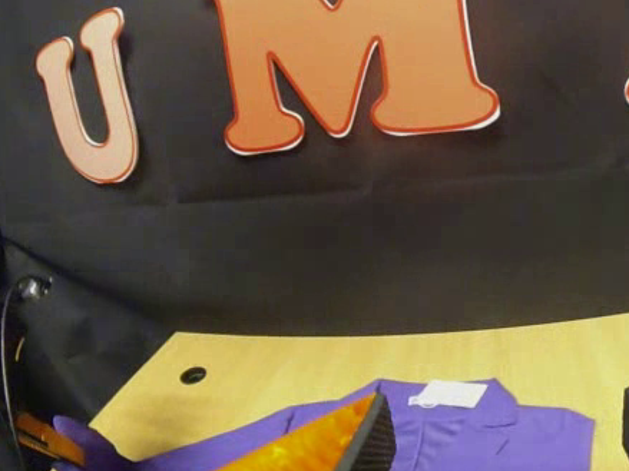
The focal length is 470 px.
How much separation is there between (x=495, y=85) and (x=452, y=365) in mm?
460

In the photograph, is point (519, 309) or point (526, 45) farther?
point (519, 309)

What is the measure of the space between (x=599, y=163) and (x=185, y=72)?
1.828 ft

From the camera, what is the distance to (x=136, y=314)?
0.918 meters

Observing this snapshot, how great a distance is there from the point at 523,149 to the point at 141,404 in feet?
2.498

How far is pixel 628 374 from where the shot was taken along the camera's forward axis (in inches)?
19.40

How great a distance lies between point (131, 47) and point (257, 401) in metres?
0.606

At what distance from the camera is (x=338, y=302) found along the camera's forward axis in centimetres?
74.0

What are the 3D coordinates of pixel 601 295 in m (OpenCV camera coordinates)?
(0.428, 0.114, 0.597)

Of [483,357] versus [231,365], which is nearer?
[483,357]

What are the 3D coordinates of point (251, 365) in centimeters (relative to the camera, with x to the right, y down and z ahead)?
(-12.5, 25.4, 78.4)

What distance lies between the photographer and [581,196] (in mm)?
507

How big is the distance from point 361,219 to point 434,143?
6.36 inches

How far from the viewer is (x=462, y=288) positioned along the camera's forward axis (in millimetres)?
654

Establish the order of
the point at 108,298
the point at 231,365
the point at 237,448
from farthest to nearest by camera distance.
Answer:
the point at 108,298 → the point at 231,365 → the point at 237,448

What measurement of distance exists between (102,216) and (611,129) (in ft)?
2.690

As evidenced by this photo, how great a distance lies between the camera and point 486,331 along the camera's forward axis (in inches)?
27.71

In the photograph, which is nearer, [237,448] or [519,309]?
[237,448]

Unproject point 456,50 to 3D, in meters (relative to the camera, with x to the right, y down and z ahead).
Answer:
(0.142, -0.229, 0.445)

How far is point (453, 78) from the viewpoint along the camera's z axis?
1.524ft

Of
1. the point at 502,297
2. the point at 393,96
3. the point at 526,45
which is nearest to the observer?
the point at 526,45

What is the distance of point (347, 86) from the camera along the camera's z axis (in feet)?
1.669

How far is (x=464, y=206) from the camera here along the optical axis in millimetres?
567
